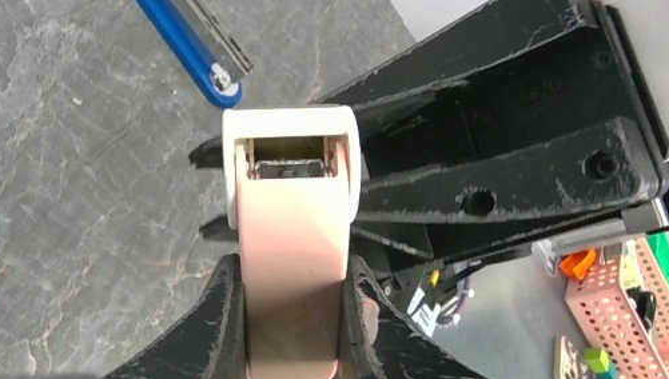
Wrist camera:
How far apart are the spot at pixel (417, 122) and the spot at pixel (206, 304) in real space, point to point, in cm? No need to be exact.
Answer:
12 centimeters
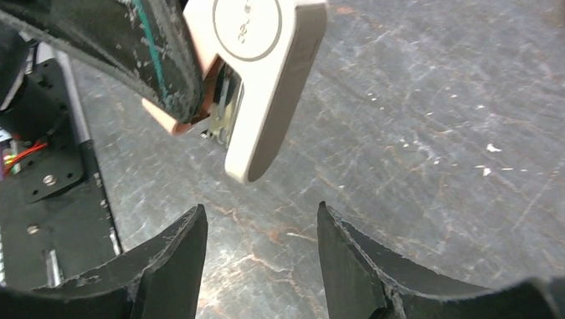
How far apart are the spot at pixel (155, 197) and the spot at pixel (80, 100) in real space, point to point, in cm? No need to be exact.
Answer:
18 centimeters
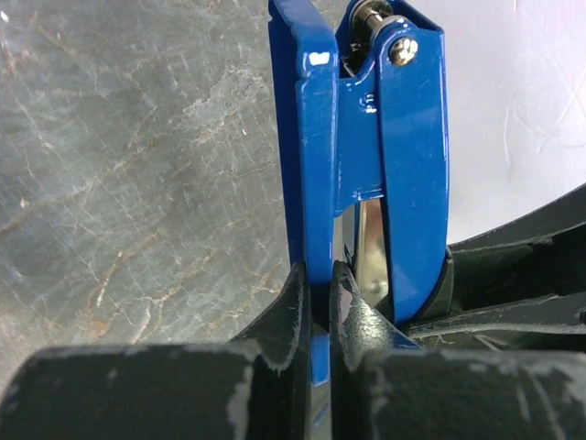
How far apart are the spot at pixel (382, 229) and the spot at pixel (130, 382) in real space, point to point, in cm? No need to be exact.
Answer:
11 centimeters
